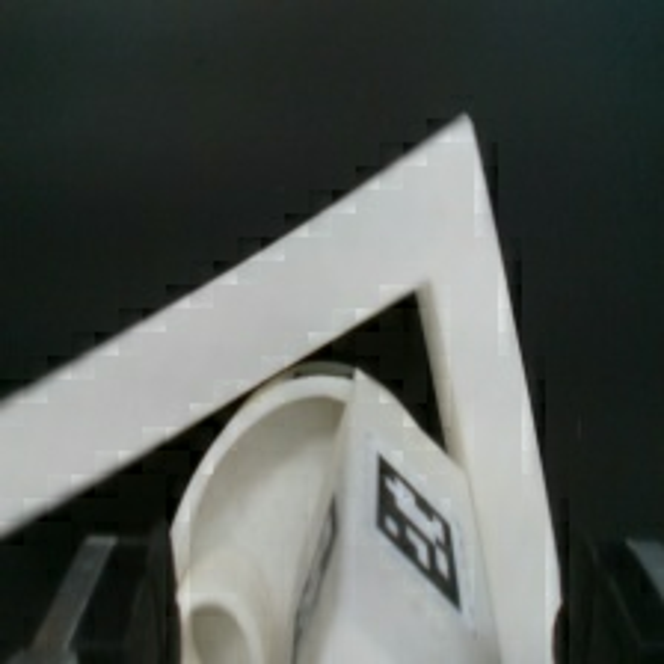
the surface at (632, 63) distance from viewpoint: 16 cm.
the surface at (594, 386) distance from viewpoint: 17 cm.
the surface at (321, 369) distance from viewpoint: 14 cm.
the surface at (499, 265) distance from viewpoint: 14 cm.
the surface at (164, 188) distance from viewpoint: 16 cm.
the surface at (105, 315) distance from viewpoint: 16 cm.
